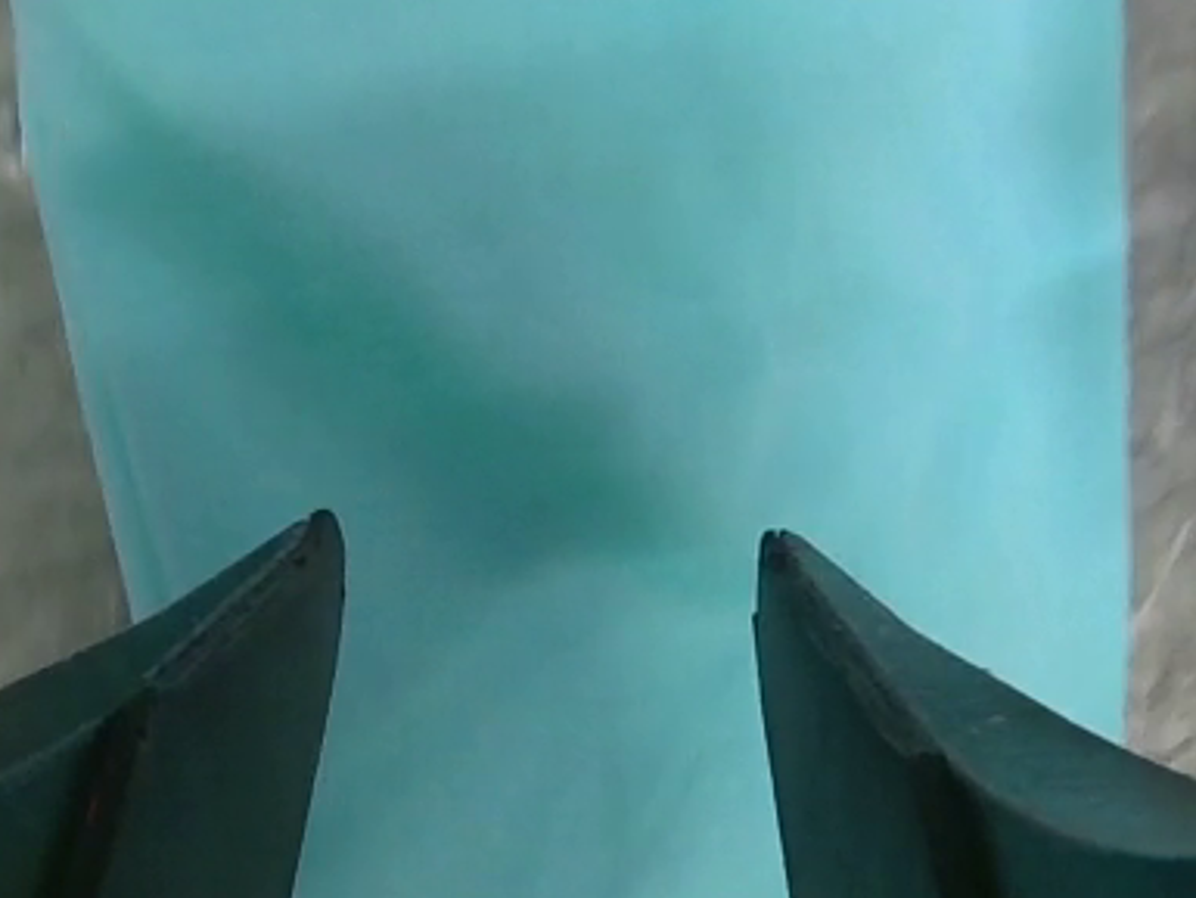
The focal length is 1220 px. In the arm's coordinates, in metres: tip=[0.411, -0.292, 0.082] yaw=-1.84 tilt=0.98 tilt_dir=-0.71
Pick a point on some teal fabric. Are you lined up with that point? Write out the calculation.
Teal fabric: pixel (576, 119)
Spot straight below the gripper: (374, 506)
Error right in the image: about 0.034 m
Error up in the image: about 0.064 m
Image right, in the arm's axes = (cos(yaw), sin(yaw)) = (cos(-1.84), sin(-1.84)) = (-0.266, -0.964)
Image up, in the arm's axes = (-sin(yaw), cos(yaw)) = (0.964, -0.266)
Move = error right * image right + error up * image up = 0.034 * (-0.266, -0.964) + 0.064 * (0.964, -0.266) = (0.053, -0.050) m
New position = tip + move = (0.411, -0.292) + (0.053, -0.050) = (0.464, -0.342) m
Distance to move = sqrt(0.053^2 + (-0.050)^2) = 0.073 m
Lined up (within 0.02 m)? 0.073 >= 0.02, so no
